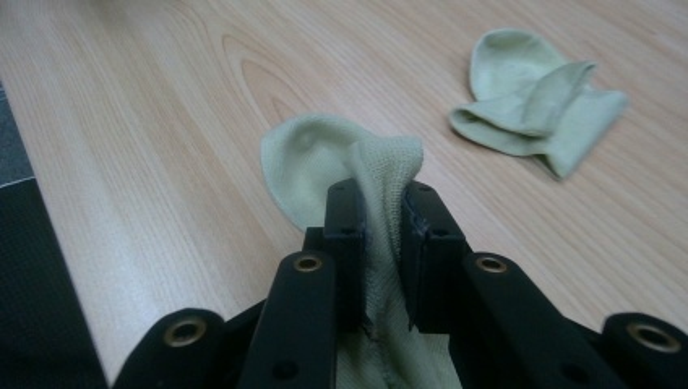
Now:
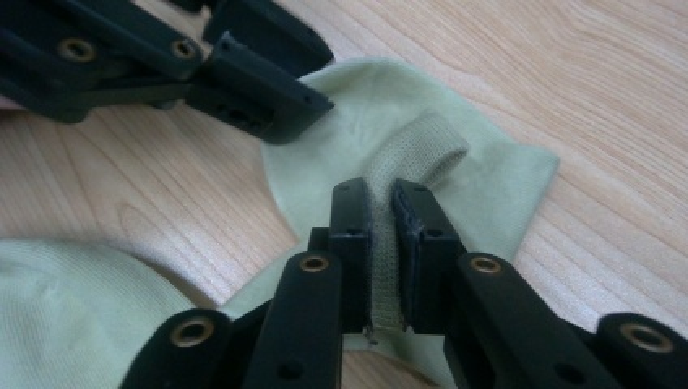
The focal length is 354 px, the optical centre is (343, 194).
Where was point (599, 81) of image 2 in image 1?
[620, 139]
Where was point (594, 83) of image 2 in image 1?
[617, 140]
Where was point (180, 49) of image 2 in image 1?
moved
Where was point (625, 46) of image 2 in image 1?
[635, 123]
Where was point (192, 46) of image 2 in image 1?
moved
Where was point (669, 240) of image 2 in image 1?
[662, 233]
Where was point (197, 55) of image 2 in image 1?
moved
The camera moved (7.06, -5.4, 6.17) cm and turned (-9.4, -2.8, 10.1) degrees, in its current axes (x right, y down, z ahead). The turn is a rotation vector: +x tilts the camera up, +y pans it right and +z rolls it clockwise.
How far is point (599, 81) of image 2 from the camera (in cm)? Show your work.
Match in image 1: (620, 139)
Lens distortion: small
Without the rotation = (620, 139) rotated by (9.4, 2.8, -10.1) degrees = (644, 19)
Parallax in y = 19 - 81 = -62 px
Pixels from centre = 19 - 194 = -175 px
Depth = (focal length · move down - pixels from centre · move ahead) / parallax = (354 · (-5.4) - (-175) · 6.17) / (-62) = (-1911.6 - (-1079.75)) / (-62) = -831.85 / (-62) = 13.4 cm
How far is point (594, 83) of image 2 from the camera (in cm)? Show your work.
Match in image 1: (617, 140)
Lens distortion: small
Without the rotation = (617, 140) rotated by (9.4, 2.8, -10.1) degrees = (641, 21)
Parallax in y = 21 - 83 = -62 px
Pixels from centre = 21 - 194 = -173 px
Depth = (focal length · move down - pixels from centre · move ahead) / parallax = (354 · (-5.4) - (-173) · 6.17) / (-62) = (-1911.6 - (-1067.41)) / (-62) = -844.19 / (-62) = 13.6 cm
